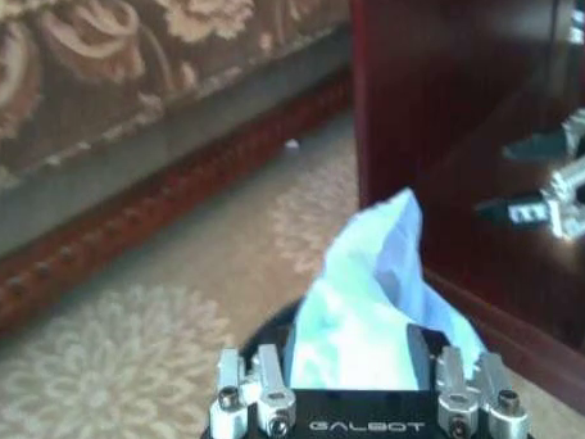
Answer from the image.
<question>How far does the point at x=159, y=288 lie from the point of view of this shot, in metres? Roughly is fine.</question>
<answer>It's about 0.89 m away.</answer>
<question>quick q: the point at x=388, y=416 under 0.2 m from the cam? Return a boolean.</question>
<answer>True</answer>
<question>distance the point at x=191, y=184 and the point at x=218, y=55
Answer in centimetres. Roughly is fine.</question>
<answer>Estimated: 22 cm.</answer>
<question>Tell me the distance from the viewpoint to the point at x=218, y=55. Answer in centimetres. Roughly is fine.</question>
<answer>Maybe 80 cm.</answer>
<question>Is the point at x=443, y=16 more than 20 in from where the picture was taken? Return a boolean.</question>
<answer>True</answer>
